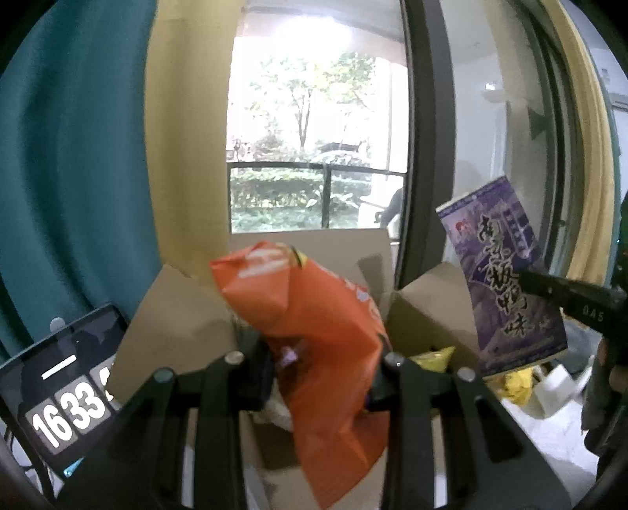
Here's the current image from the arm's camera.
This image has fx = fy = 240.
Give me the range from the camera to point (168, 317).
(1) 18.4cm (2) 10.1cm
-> (1) 18.4cm
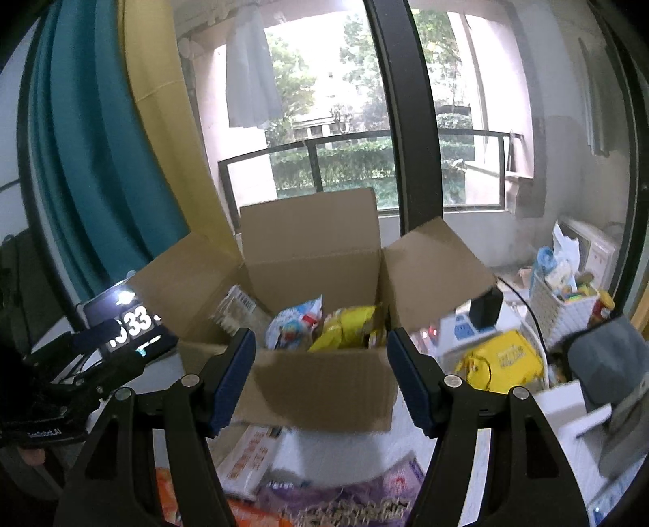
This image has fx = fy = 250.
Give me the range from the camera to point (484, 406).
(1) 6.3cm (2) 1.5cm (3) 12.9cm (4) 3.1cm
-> (1) 6.3cm
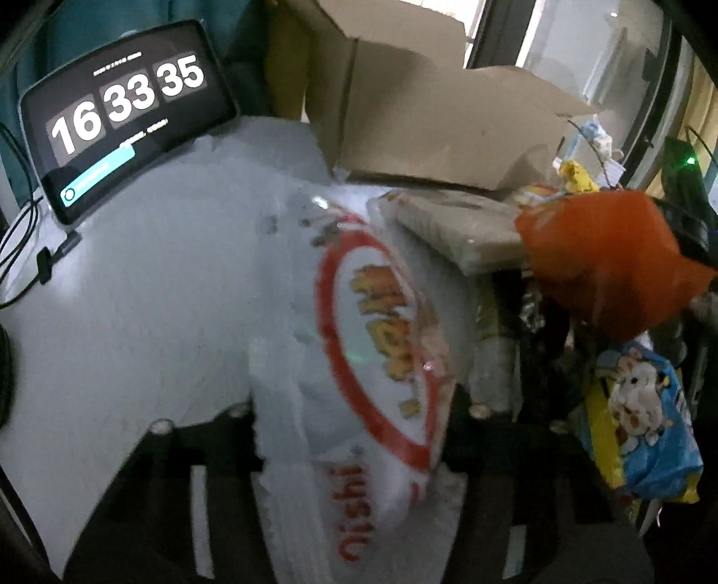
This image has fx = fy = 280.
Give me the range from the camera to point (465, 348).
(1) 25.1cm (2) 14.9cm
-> (2) 14.9cm
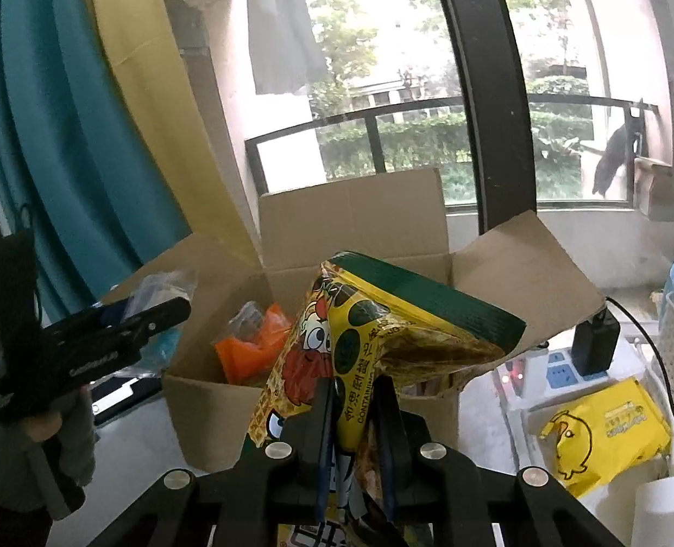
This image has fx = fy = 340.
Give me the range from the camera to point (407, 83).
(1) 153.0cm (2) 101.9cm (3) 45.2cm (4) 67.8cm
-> (1) 153.0cm
